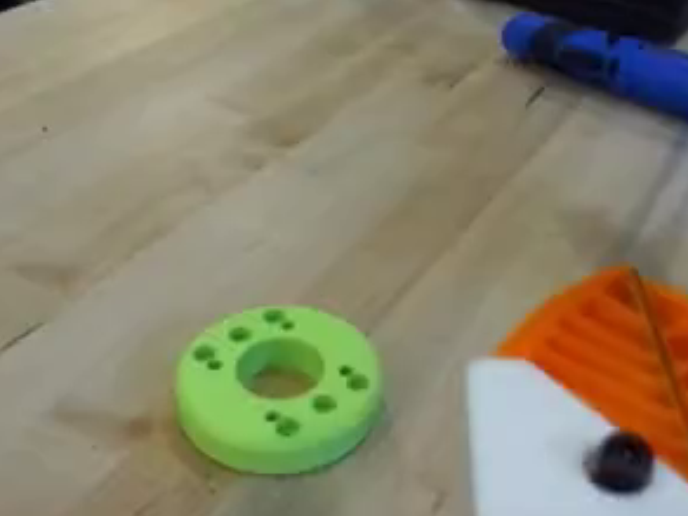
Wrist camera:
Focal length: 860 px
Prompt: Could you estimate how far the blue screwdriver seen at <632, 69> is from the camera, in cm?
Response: 63.1

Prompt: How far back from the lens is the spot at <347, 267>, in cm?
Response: 47.1

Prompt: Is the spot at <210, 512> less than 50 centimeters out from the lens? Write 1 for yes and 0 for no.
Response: 1

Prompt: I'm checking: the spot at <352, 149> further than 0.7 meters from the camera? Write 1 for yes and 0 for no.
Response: 0

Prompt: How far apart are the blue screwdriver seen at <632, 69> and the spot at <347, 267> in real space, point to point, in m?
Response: 0.306

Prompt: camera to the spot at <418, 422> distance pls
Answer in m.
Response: 0.382

